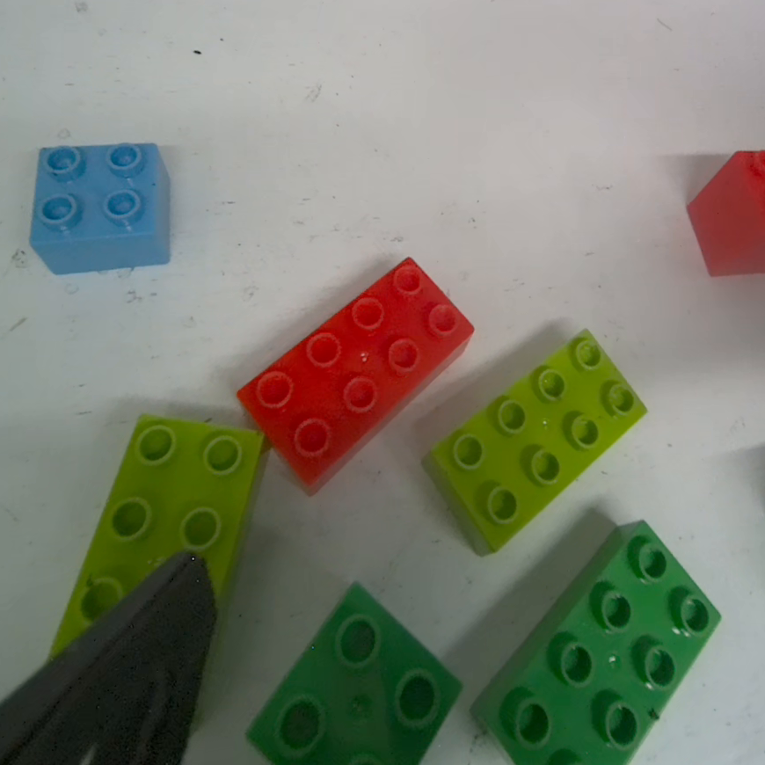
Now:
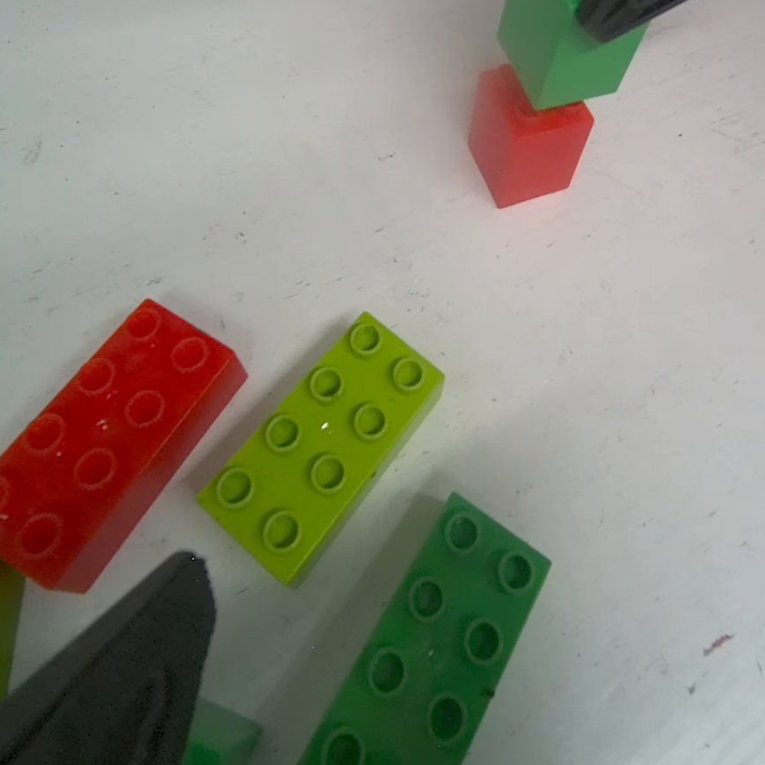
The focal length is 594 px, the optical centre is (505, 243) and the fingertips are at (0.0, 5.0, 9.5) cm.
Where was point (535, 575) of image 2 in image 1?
[710, 623]
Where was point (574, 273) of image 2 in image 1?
[756, 352]
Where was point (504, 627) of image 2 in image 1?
[678, 661]
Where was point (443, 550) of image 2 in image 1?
[632, 571]
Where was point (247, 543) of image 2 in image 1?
[472, 504]
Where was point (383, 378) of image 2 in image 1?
[598, 395]
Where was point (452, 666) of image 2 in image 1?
[630, 679]
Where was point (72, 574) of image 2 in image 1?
[323, 479]
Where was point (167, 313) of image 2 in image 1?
[425, 276]
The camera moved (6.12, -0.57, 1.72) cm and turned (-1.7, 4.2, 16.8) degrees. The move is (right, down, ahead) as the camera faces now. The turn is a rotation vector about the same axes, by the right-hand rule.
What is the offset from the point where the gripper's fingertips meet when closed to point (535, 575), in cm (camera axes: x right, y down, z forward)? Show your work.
Match in image 1: (710, 623)
Lens distortion: small
Without the rotation = (710, 623) rotated by (1.7, -4.2, -16.8) degrees = (753, 523)
Disparity in x = 753 - 535 = 218 px
Pixels from centre = 753 - 505 = 248 px
Depth = (focal length * move right - pixels from centre * move ahead) / disparity = (594 * 6.12 - 248 * 1.72) / 218 = (3635.28 - 426.56) / 218 = 3208.72 / 218 = 14.7 cm
Right of the camera: about 0.8 cm
Down from the camera: about 7.7 cm
Offset = (right, down, depth) - fingertips = (0.8, 7.7, 14.7) - (0.0, 5.0, 9.5) = (0.8, 2.7, 5.2) cm
Between the fingers? no
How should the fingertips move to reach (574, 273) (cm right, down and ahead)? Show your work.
Match in image 1: (756, 352)
Lens distortion: small
Without the rotation = (756, 352) rotated by (1.7, -4.2, -16.8) degrees = (723, 263)
Disparity in x = 723 - 574 = 149 px
Pixels from centre = 723 - 505 = 218 px
Depth = (focal length * move right - pixels from centre * move ahead) / disparity = (594 * 6.12 - 218 * 1.72) / 149 = (3635.28 - 374.96) / 149 = 3260.32 / 149 = 21.9 cm
Right of the camera = (x - centre x) * depth / focal length = (574 - 505) * 21.9 / 594 = 2.5 cm
Down from the camera = (y - centre y) * depth / focal length = (273 - 243) * 21.9 / 594 = 1.1 cm
Offset = (right, down, depth) - fingertips = (2.5, 1.1, 21.9) - (0.0, 5.0, 9.5) = (2.5, -3.9, 12.4) cm
Between the fingers? no
